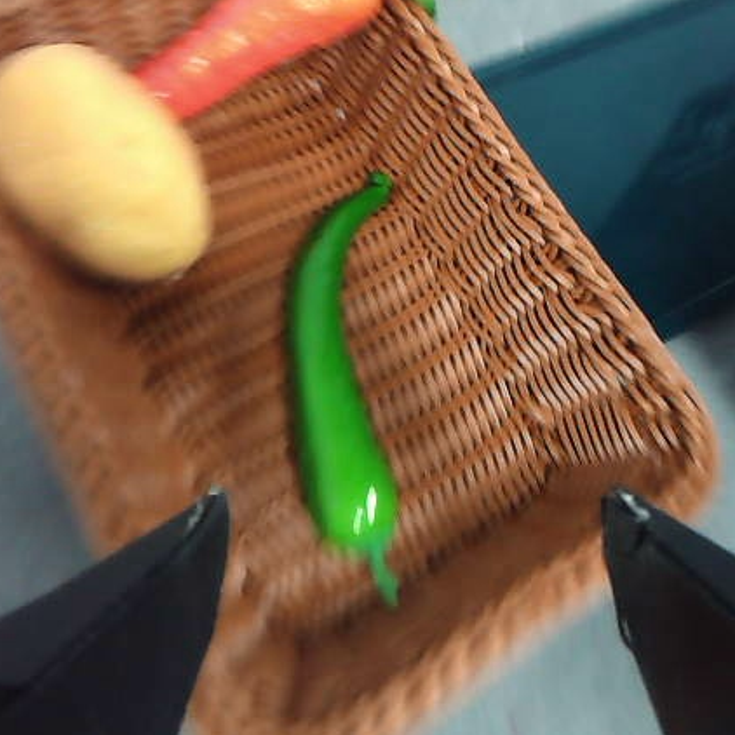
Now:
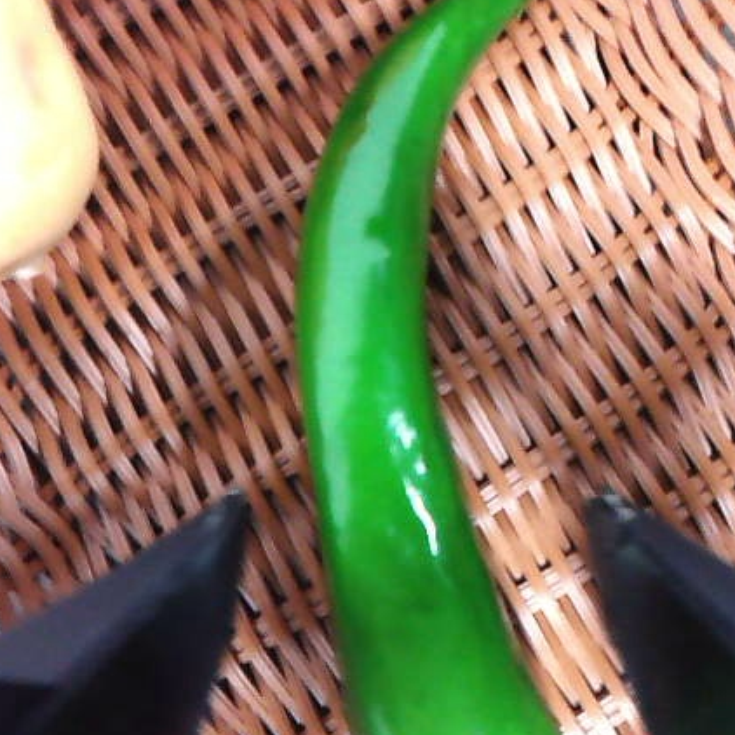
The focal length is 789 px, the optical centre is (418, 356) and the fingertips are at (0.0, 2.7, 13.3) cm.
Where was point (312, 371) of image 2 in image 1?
[297, 342]
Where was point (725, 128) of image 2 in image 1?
[461, 253]
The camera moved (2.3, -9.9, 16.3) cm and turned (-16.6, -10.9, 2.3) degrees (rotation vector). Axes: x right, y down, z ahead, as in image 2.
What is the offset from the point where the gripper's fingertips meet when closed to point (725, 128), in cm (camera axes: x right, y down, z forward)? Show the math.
In image 1: (461, 253)
Lens distortion: small
Without the rotation = (461, 253) rotated by (16.6, 10.9, -2.3) degrees = (617, -9)
Parallax in y = -9 - 128 = -137 px
Pixels from centre = -9 - 356 = -365 px
Depth = (focal length * move down - pixels from centre * move ahead) / parallax = (789 * (-9.9) - (-365) * 16.3) / (-137) = (-7811.1 - (-5949.5)) / (-137) = -1861.6 / (-137) = 13.6 cm
Right of the camera = (x - centre x) * depth / focal length = (725 - 418) * 13.6 / 789 = 5.3 cm
Down from the camera = (y - centre y) * depth / focal length = (128 - 356) * 13.6 / 789 = -3.9 cm
From the fingertips = (right, down, depth) - fingertips = (5.3, -3.9, 13.6) - (0.0, 2.7, 13.3) = (5.3, -6.6, 0.3) cm
Would the fingertips close on that exact spot? no
